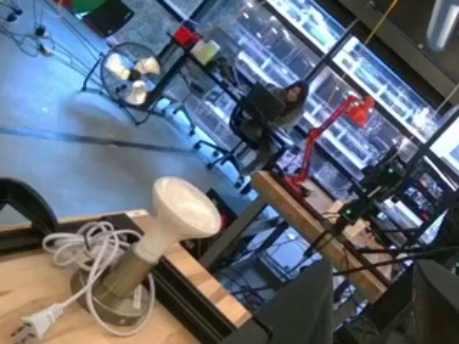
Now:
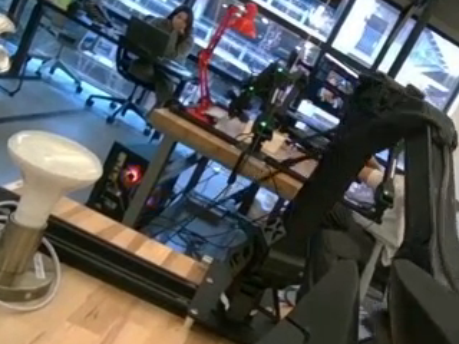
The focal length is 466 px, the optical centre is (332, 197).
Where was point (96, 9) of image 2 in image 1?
[229, 69]
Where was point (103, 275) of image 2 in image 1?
[185, 320]
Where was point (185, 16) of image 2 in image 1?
[299, 90]
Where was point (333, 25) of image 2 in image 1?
[435, 129]
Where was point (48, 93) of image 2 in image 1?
[166, 130]
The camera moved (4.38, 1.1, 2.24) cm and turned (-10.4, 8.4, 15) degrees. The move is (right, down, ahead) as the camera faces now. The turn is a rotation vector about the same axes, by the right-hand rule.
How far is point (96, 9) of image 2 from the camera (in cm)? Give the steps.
Match in image 1: (229, 69)
Lens distortion: small
Corrected for the turn = (229, 69) rotated by (10.4, -8.4, -15) degrees = (100, 9)
Disparity in x = 100 − 96 = 4 px, too small to triangulate
Estimated depth ≈ 393.4 cm
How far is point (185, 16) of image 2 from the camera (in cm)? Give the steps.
Match in image 1: (299, 90)
Lens distortion: small
Corrected for the turn = (299, 90) rotated by (10.4, -8.4, -15) degrees = (185, 16)
Disparity in x = 185 − 185 = 0 px, too small to triangulate
Estimated depth ≈ 381.3 cm
